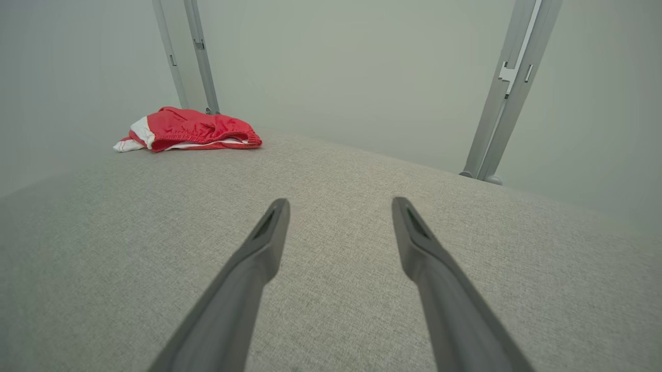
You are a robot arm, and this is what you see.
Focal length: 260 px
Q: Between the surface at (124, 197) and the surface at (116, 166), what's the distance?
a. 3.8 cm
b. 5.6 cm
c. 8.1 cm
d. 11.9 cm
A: d. 11.9 cm
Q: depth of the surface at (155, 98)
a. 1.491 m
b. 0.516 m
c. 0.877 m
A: c. 0.877 m
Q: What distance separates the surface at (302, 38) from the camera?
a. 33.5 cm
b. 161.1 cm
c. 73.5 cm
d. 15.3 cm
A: c. 73.5 cm
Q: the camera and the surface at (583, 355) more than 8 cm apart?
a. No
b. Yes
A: b. Yes
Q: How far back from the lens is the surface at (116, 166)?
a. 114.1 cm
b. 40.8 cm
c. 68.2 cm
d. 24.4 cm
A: b. 40.8 cm
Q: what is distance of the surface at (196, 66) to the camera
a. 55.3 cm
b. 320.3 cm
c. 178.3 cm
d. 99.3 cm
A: d. 99.3 cm
